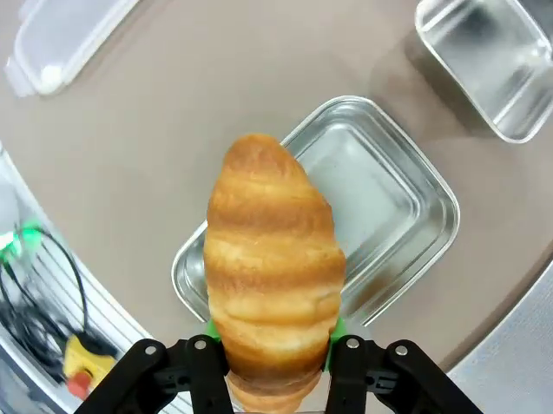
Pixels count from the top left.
[request] What's the depth of the point at [471, 46] in this frame, in inches?
[reply] 8.4 inches.
[request] Depth estimate for the point at [300, 153], please. I need it in inches.
[reply] 9.4 inches.
[request] Which has the larger depth value, the open steel container @ [381, 184] or the bread @ [273, 259]?
[reply] The open steel container.
[request] Which is more close to camera, the point at [58, 280] or the point at [38, 119]?
[reply] The point at [38, 119].
[request] I want to know how far the point at [200, 269] is from the camera. I need it in inches.
[reply] 8.8 inches.
[request] Compute the depth of the point at [136, 292] in camera coordinates. I need it in inches.
[reply] 10.7 inches.
[request] Measure the open steel container @ [381, 184] to the point at [38, 119], straight line. I need it in inches.
[reply] 13.4 inches.
